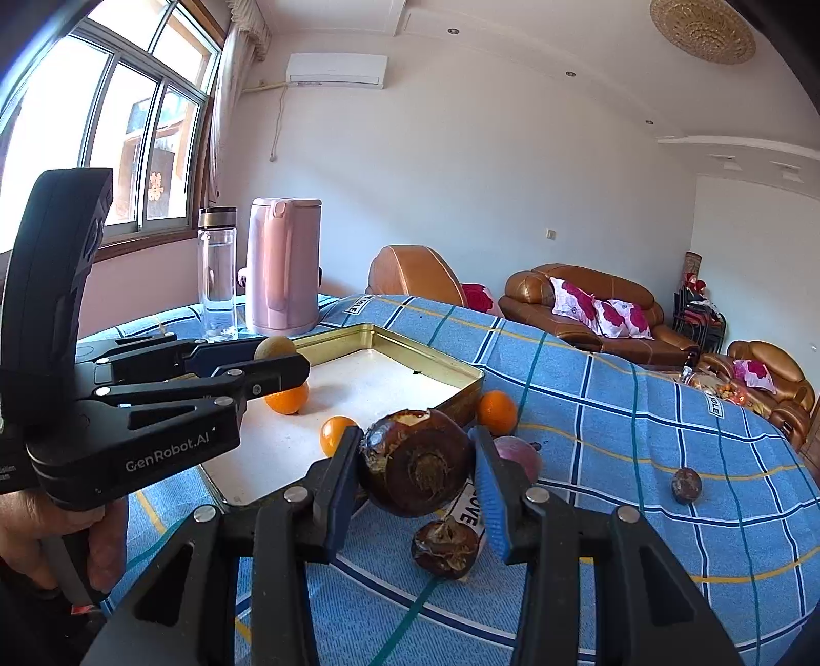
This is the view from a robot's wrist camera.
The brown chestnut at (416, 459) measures four centimetres across.
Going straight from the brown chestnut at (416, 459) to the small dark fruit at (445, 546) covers eleven centimetres.
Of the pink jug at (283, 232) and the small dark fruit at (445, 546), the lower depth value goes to the small dark fruit.
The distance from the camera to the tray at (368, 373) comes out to forty centimetres.
